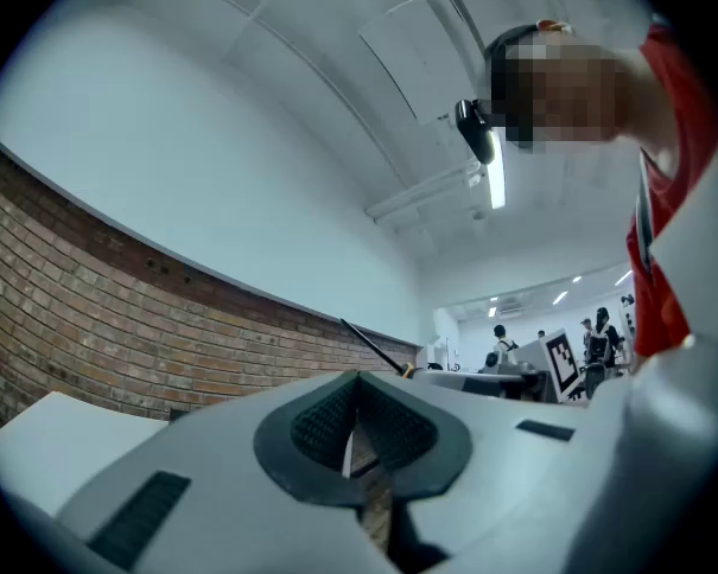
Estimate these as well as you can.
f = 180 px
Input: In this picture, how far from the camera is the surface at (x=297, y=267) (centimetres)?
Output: 112.5 cm
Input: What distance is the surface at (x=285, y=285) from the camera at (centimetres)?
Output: 102.3 cm
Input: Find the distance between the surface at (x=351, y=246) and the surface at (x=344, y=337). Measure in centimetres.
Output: 86.7 cm
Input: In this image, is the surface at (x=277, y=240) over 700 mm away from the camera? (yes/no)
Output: yes
